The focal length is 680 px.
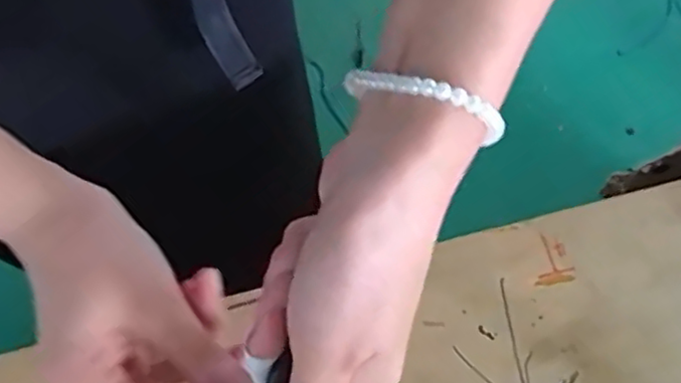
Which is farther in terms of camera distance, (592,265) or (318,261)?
(592,265)

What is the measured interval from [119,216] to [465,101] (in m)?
0.175

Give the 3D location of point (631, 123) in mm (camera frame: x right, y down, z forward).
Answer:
(569, -134, 1295)

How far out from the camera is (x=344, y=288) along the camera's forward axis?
0.222 meters

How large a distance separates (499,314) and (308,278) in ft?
0.694

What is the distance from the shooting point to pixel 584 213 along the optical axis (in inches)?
17.13

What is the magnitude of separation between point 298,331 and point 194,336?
0.266 ft

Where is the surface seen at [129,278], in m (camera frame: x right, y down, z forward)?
(-0.089, 0.038, 0.294)

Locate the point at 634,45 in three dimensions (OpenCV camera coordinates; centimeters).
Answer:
(62.1, -30.8, 140.8)

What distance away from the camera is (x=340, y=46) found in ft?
4.609

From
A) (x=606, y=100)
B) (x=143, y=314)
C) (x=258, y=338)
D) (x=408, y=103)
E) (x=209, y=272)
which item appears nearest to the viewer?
(x=408, y=103)

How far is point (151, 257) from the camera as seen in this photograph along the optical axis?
12.14 inches

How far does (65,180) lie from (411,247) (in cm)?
17.4

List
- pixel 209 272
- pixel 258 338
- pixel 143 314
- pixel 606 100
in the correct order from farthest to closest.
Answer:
pixel 606 100 → pixel 209 272 → pixel 143 314 → pixel 258 338

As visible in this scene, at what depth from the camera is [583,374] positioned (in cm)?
39.1

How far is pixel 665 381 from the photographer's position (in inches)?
15.23

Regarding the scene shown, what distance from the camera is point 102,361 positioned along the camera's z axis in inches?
11.18

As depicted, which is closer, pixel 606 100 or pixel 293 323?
pixel 293 323

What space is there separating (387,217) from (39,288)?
165mm

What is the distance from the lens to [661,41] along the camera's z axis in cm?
139.5

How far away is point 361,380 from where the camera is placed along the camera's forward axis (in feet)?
0.813

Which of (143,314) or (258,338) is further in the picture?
(143,314)

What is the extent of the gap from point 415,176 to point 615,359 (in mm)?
245
